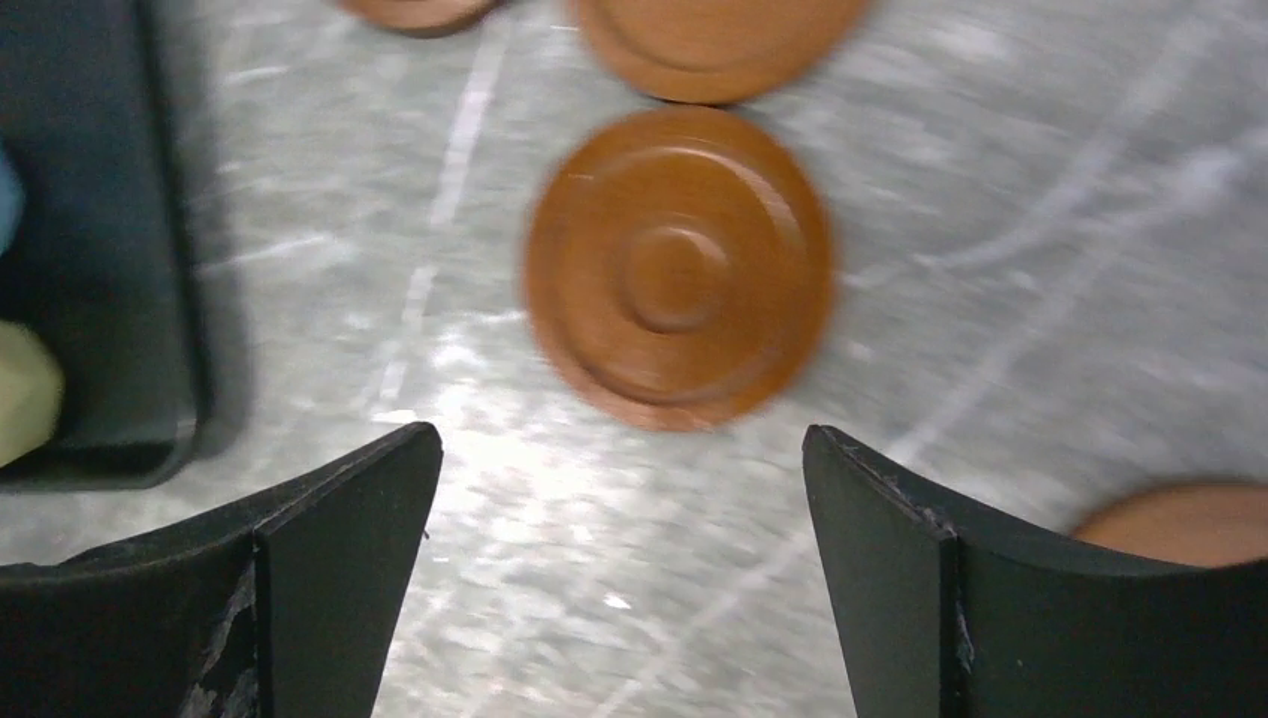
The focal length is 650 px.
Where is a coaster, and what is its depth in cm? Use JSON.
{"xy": [679, 284], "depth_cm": 22.3}
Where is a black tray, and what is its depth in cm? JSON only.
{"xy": [94, 265], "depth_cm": 29.0}
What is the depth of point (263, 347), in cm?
27.5
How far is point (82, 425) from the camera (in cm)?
30.3
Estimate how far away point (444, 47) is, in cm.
24.0
